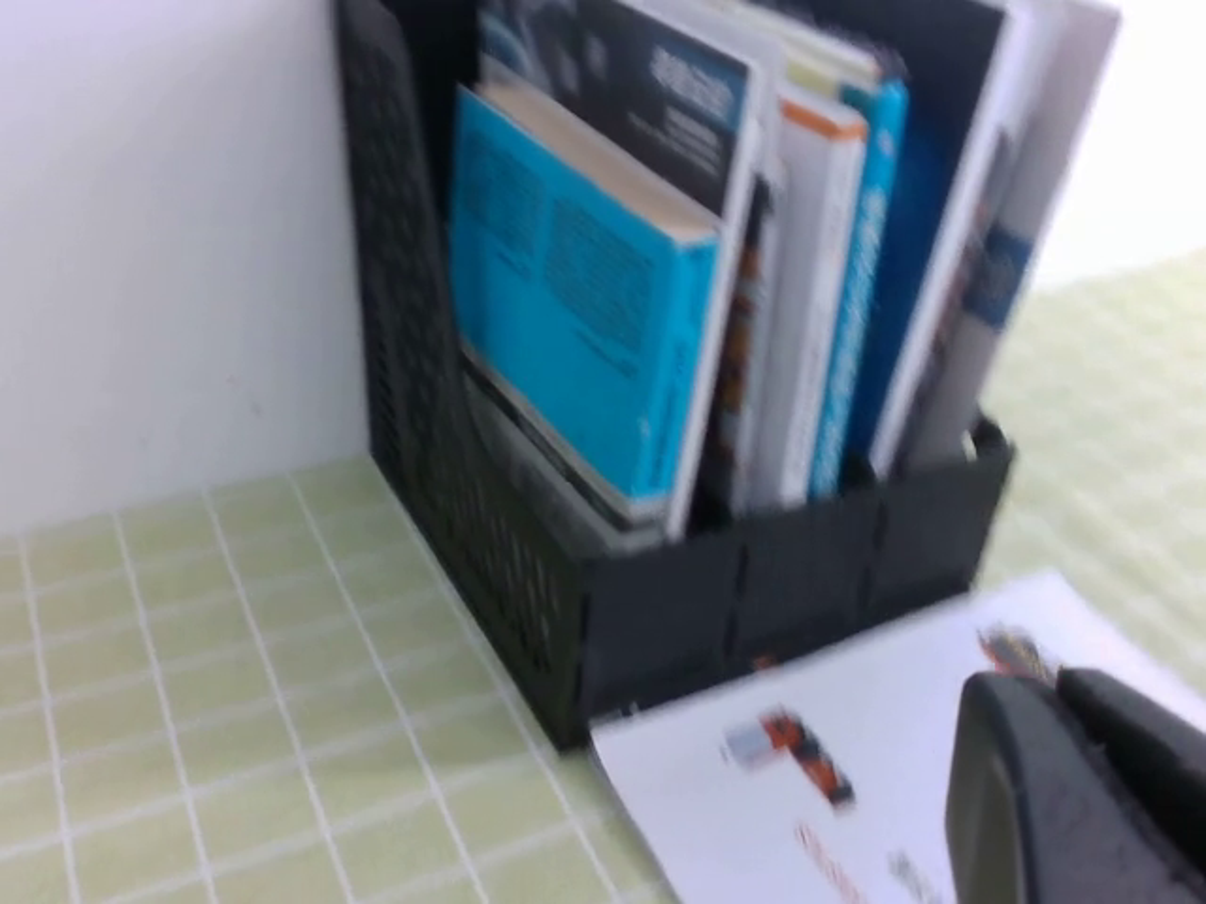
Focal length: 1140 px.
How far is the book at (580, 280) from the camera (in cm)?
48.2
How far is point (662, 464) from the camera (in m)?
0.455
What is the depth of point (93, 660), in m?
0.566
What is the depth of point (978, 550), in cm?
61.4
